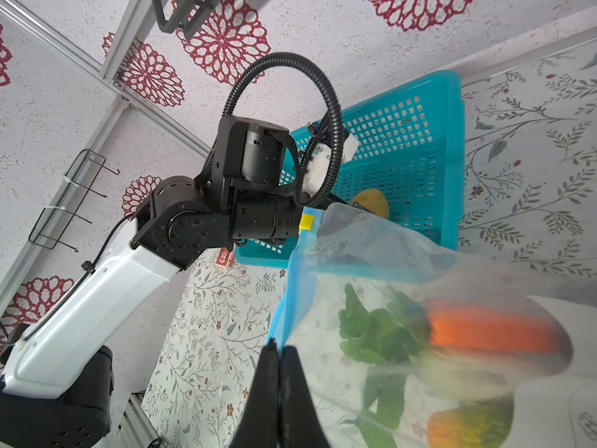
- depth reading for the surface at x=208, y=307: 631 mm.
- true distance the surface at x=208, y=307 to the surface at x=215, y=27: 593 mm.
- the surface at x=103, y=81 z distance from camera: 649 mm.
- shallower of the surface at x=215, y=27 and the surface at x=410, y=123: The surface at x=410, y=123.
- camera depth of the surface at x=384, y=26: 424 mm.
